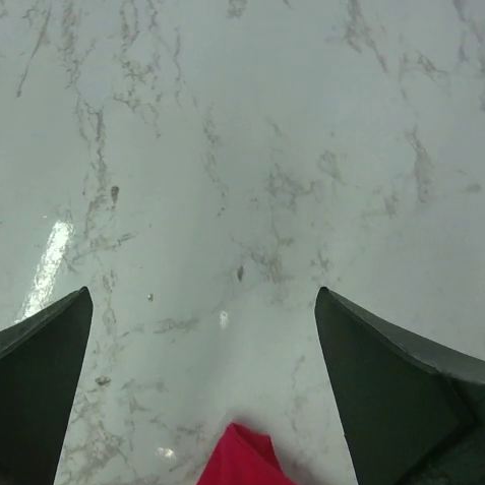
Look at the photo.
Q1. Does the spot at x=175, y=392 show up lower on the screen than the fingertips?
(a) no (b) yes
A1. b

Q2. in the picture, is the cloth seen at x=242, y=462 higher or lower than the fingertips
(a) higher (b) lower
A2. b

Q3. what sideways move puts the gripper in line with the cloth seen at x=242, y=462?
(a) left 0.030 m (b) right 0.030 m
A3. b

